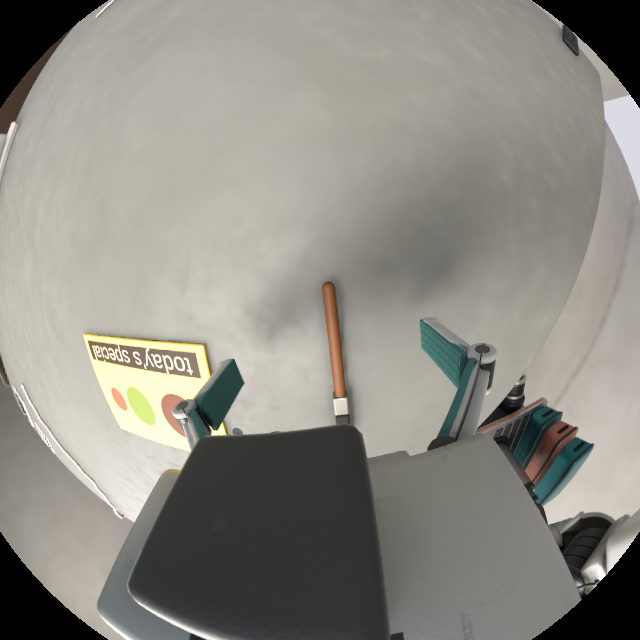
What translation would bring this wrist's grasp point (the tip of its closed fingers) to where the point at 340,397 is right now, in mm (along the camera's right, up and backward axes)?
(16, -56, -62)

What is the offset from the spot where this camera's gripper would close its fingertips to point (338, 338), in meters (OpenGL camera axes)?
(0.012, 0.008, -0.045)

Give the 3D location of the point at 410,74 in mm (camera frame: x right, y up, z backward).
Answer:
(97, 263, -132)

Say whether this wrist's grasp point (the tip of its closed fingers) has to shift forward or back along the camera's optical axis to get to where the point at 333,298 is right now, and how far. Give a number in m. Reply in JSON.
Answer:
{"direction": "forward", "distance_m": 0.033}

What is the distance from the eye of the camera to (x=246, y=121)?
15.9 cm

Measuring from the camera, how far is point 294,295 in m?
0.215

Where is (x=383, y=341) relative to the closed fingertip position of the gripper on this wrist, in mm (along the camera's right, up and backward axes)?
(59, 4, -57)

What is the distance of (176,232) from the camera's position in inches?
7.69

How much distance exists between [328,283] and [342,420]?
149mm

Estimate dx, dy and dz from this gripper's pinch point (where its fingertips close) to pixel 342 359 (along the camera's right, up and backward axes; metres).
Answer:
(0.017, -0.013, -0.055)

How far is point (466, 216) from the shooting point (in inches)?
7.23

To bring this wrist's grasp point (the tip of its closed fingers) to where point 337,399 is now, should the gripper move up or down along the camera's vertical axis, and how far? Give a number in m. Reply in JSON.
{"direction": "down", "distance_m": 0.058}

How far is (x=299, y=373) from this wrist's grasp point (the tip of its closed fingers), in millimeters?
82

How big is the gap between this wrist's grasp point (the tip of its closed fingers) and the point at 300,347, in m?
0.066

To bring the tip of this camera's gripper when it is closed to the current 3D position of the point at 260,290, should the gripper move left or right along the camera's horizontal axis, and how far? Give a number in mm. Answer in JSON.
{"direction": "left", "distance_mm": 62}

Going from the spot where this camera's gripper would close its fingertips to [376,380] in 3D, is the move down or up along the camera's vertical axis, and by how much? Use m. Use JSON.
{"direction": "down", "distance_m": 0.040}

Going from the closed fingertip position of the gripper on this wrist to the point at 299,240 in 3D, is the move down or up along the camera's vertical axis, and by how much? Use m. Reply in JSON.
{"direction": "up", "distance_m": 0.097}

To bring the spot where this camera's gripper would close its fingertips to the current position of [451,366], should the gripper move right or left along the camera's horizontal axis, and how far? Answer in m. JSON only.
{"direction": "right", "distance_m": 0.071}
